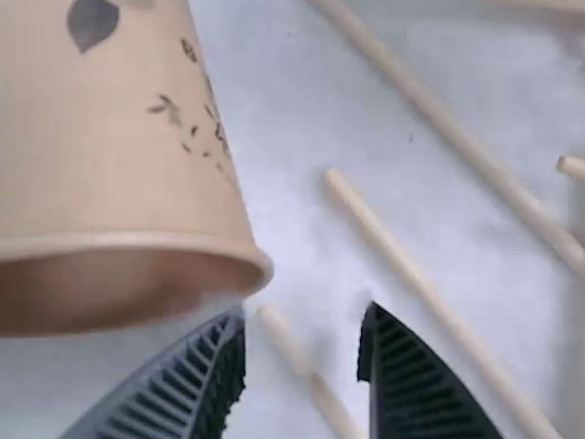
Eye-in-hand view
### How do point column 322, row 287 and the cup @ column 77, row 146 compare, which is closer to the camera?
cup @ column 77, row 146

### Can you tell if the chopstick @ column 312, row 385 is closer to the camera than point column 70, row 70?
no

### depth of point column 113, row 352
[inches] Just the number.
5.6

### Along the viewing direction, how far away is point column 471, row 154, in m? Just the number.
0.148

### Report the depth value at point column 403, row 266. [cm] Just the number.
14.2

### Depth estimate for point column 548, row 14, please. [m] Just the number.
0.156

